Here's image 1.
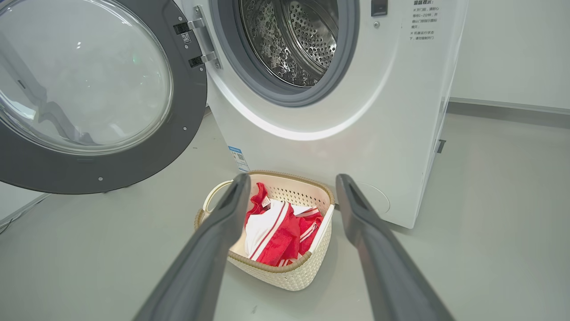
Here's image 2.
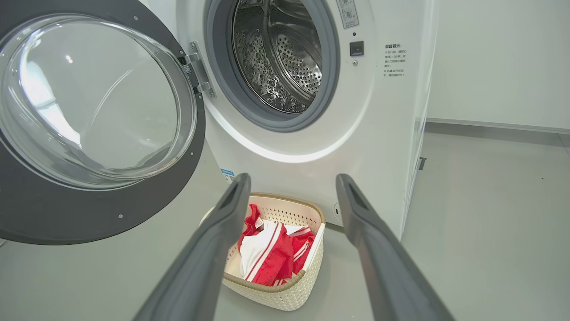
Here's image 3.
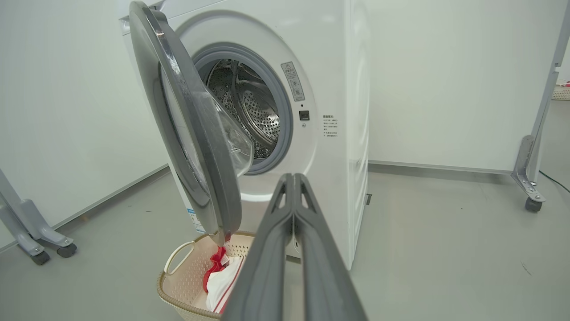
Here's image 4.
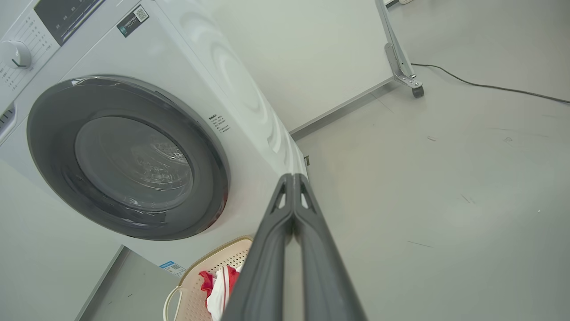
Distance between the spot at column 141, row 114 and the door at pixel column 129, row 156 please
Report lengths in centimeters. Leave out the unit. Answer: 17.5
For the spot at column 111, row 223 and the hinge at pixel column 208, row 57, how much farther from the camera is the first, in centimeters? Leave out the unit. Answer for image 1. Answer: 27.6
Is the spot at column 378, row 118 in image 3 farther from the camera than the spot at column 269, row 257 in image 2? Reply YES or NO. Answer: YES
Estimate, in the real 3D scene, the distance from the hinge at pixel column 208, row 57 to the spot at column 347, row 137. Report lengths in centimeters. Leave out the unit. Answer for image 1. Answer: 36.0
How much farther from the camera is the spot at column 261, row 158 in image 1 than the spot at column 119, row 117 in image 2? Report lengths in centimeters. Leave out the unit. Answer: 31.3
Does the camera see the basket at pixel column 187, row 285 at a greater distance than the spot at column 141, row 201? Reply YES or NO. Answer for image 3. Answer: NO
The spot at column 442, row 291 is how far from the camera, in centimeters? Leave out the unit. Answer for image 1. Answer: 39.5
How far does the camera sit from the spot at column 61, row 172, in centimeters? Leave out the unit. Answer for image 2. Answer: 30.0
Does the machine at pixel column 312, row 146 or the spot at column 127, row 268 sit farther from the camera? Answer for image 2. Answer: spot at column 127, row 268
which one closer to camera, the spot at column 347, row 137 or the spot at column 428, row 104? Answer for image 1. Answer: spot at column 428, row 104
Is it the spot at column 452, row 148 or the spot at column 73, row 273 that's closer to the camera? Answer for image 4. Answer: spot at column 452, row 148
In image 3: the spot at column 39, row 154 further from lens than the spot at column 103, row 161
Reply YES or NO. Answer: NO
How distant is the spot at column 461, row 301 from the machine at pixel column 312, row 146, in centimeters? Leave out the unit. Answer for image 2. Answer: 42.5
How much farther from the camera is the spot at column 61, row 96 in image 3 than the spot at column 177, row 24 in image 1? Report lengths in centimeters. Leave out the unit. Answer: 47.8
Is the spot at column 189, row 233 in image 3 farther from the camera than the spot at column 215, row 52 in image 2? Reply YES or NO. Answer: YES
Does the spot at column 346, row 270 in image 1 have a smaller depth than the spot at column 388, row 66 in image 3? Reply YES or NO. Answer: YES
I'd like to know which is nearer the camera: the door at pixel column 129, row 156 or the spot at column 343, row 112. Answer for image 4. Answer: door at pixel column 129, row 156
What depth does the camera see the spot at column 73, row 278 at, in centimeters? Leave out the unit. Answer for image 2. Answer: 65.9
